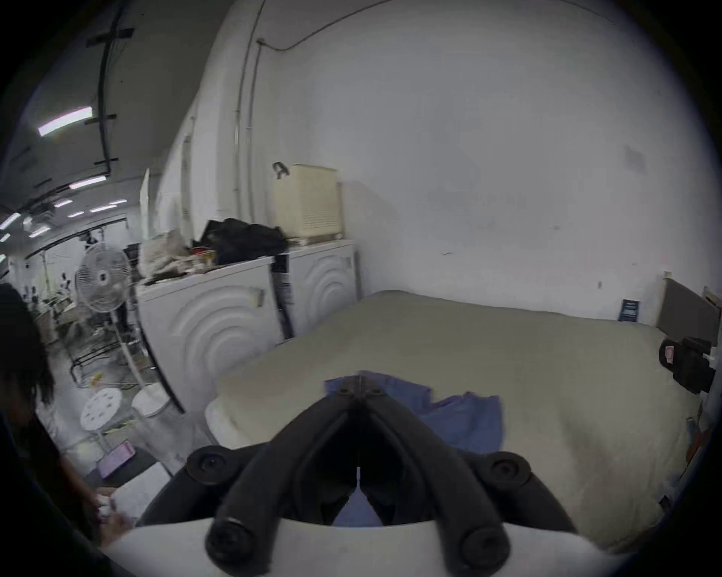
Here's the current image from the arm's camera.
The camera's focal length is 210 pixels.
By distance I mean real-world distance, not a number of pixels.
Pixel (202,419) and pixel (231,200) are 1.527 metres apart.
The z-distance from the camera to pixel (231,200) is 1.402 metres.
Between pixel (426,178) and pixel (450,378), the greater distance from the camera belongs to pixel (426,178).
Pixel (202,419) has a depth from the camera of 0.570 metres.
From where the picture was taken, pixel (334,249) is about 1.213 metres away.
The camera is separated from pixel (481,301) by 1.137 metres.
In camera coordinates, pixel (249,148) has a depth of 1.397 metres.
